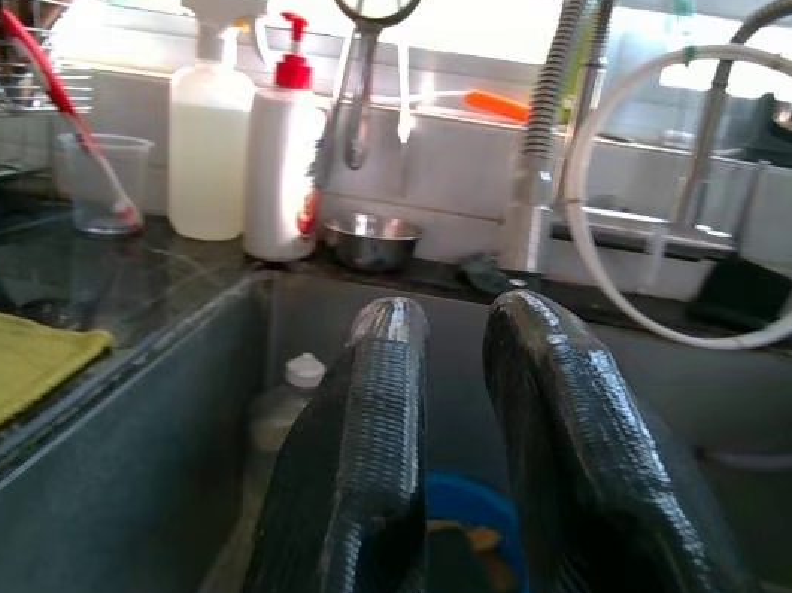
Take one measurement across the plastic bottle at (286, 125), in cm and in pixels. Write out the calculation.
Physical size ≈ 19.3 cm
Edges: (276, 261), (295, 15)
Size in pixels = √((295 - 276)² + (261 - 15)²) = 247 px
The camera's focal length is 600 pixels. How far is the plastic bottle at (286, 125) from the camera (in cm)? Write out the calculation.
Depth = focal length × physical size / size in pixels = 600 × 19.3 / 247 = 46.9 cm
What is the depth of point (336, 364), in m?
0.079
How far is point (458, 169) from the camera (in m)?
0.522
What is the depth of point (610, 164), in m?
0.507
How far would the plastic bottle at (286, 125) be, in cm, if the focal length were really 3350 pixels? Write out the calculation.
Depth = focal length × physical size / size in pixels = 3350 × 19.3 / 247 = 261.8 cm
